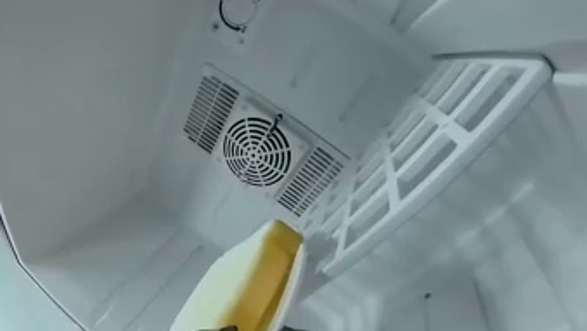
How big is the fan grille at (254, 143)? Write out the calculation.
Actual span: about 7.9 cm
Edge pixels: (246, 118), (268, 186)
Apparent span = sqrt((268 - 246)^2 + (186 - 118)^2) = 71 px
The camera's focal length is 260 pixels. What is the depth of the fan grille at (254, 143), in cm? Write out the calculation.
Distance from the camera = focal length * actual span / apparent span = 260 * 7.9 / 71 = 28.9 cm
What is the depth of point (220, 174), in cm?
32.7
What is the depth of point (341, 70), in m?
0.215
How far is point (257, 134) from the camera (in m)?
0.273
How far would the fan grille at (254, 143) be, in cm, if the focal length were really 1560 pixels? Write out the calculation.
Distance from the camera = focal length * actual span / apparent span = 1560 * 7.9 / 71 = 173.6 cm
